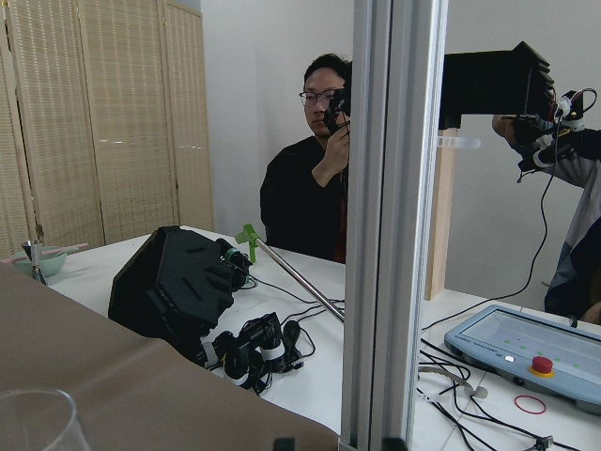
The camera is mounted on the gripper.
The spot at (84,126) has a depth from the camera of 1.87 meters.
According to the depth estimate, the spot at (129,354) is 0.61 meters from the camera.
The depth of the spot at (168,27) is 2.14 meters.
